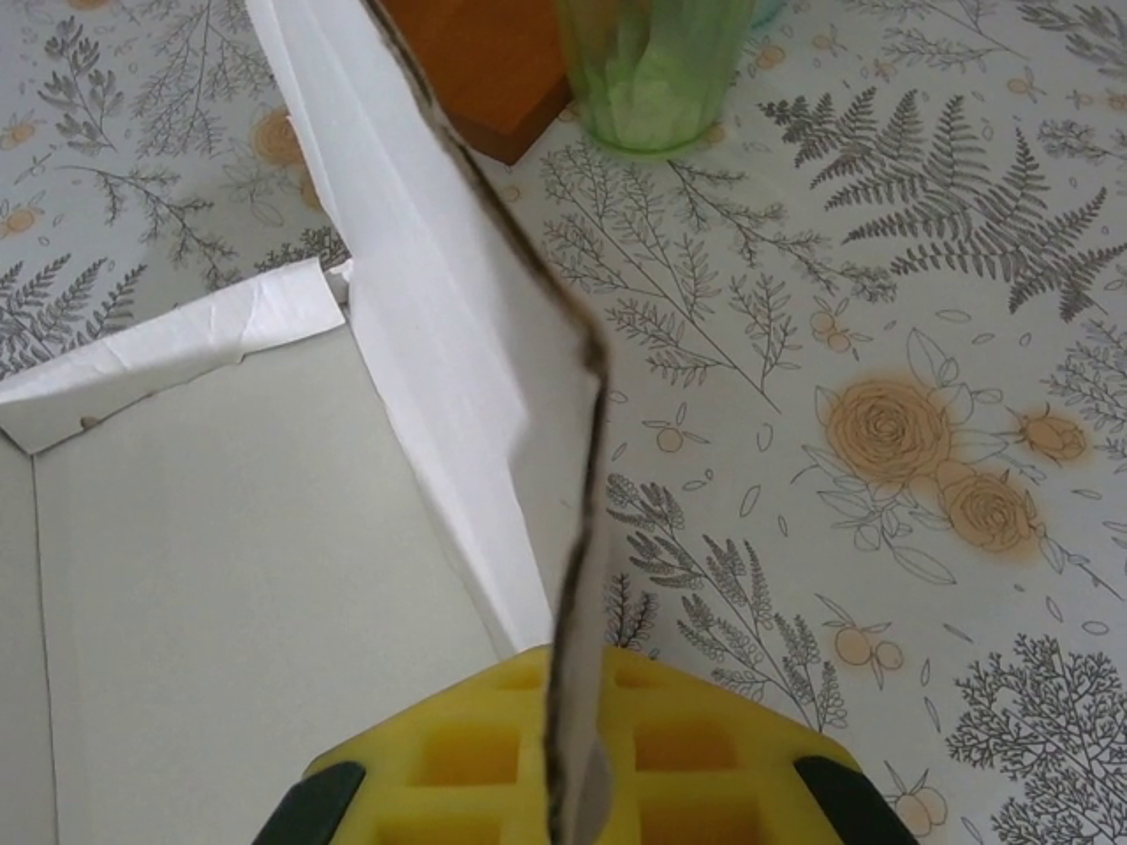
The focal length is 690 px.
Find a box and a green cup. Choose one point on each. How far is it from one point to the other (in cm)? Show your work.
Box: at (236, 585), depth ~ 23.2 cm
Green cup: at (652, 62), depth ~ 24.5 cm
Gap in the image plane ~ 23.4 cm
Depth gap = 24.5 - 23.2 = 1.3 cm
Straight-line distance = sqrt(gap in the image plane**2 + depth gap**2) = sqrt(23.4**2 + 1.3**2) = 23.4 cm
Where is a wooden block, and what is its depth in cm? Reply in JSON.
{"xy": [490, 57], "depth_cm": 30.9}
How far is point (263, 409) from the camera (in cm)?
25.9
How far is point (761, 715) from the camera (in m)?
0.071
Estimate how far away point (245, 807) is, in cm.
20.6
